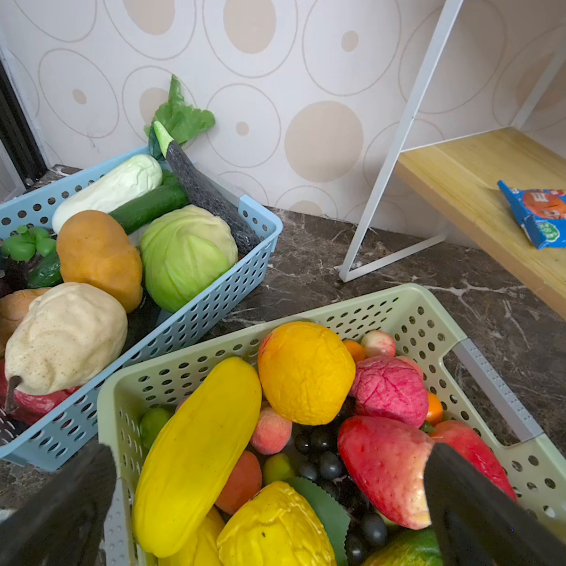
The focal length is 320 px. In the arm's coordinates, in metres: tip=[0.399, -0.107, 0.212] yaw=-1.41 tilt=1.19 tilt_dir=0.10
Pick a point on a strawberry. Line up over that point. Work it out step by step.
Strawberry: pixel (387, 465)
Where the gripper would land: (231, 524)
Gap right in the image ≈ 0.103 m
Gap up in the image ≈ 0.031 m
Image right, in the arm's axes = (cos(yaw), sin(yaw)) = (cos(-1.41), sin(-1.41)) = (0.160, -0.987)
Image up, in the arm's axes = (-sin(yaw), cos(yaw)) = (0.987, 0.160)
Move = gap right × image right + gap up × image up = 0.103 × (0.160, -0.987) + 0.031 × (0.987, 0.160) = (0.047, -0.097) m
New position = tip + move = (0.399, -0.107) + (0.047, -0.097) = (0.446, -0.204) m
Distance to move = √(0.047² + (-0.097)²) = 0.108 m
Lined up to begin with (within 0.02 m)? 0.108 ≥ 0.02, so no
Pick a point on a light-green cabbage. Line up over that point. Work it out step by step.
Light-green cabbage: pixel (185, 256)
Where the gripper would land: (231, 524)
Gap right in the image ≈ -0.053 m
Gap up in the image ≈ 0.175 m
Image right, in the arm's axes = (cos(yaw), sin(yaw)) = (cos(-1.41), sin(-1.41)) = (0.160, -0.987)
Image up, in the arm's axes = (-sin(yaw), cos(yaw)) = (0.987, 0.160)
Move = gap right × image right + gap up × image up = -0.053 × (0.160, -0.987) + 0.175 × (0.987, 0.160) = (0.164, 0.080) m
New position = tip + move = (0.399, -0.107) + (0.164, 0.080) = (0.563, -0.027) m
Distance to move = √(0.164² + 0.080²) = 0.182 m
Lined up to begin with (within 0.02 m)? 0.182 ≥ 0.02, so no
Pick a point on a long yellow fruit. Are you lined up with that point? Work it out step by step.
Long yellow fruit: pixel (195, 450)
Where the gripper would land: (231, 524)
Gap right in the image ≈ -0.026 m
Gap up in the image ≈ 0.034 m
Image right, in the arm's axes = (cos(yaw), sin(yaw)) = (cos(-1.41), sin(-1.41)) = (0.160, -0.987)
Image up, in the arm's axes = (-sin(yaw), cos(yaw)) = (0.987, 0.160)
Move = gap right × image right + gap up × image up = -0.026 × (0.160, -0.987) + 0.034 × (0.987, 0.160) = (0.029, 0.031) m
New position = tip + move = (0.399, -0.107) + (0.029, 0.031) = (0.428, -0.076) m
Distance to move = √(0.029² + 0.031²) = 0.042 m
Lined up (within 0.02 m)? 0.042 ≥ 0.02, so no
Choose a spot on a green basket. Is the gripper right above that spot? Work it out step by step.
Green basket: pixel (489, 385)
Where the gripper would land: (231, 524)
Gap right in the image ≈ 0.202 m
Gap up in the image ≈ 0.087 m
Image right, in the arm's axes = (cos(yaw), sin(yaw)) = (cos(-1.41), sin(-1.41)) = (0.160, -0.987)
Image up, in the arm's axes = (-sin(yaw), cos(yaw)) = (0.987, 0.160)
Move = gap right × image right + gap up × image up = 0.202 × (0.160, -0.987) + 0.087 × (0.987, 0.160) = (0.118, -0.185) m
New position = tip + move = (0.399, -0.107) + (0.118, -0.185) = (0.517, -0.292) m
Distance to move = √(0.118² + (-0.185)²) = 0.219 m
Lined up (within 0.02 m)? 0.219 ≥ 0.02, so no
